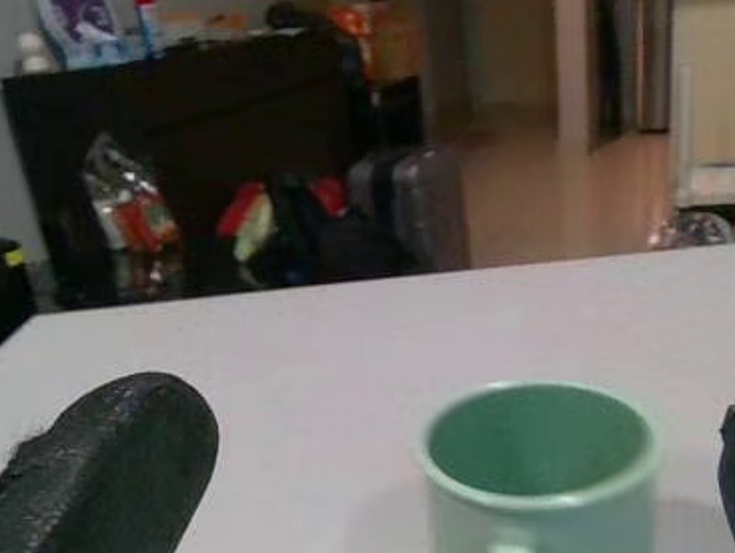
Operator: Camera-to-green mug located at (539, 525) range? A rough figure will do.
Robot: The photo places the green mug located at (539, 525) at a depth of 23cm.
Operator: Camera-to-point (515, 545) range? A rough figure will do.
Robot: The photo places point (515, 545) at a depth of 23cm.
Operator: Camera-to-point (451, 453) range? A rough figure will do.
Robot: The photo places point (451, 453) at a depth of 29cm.
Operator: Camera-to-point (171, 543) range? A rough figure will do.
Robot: The photo places point (171, 543) at a depth of 8cm.
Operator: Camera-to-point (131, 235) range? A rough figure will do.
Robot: The photo places point (131, 235) at a depth of 170cm.
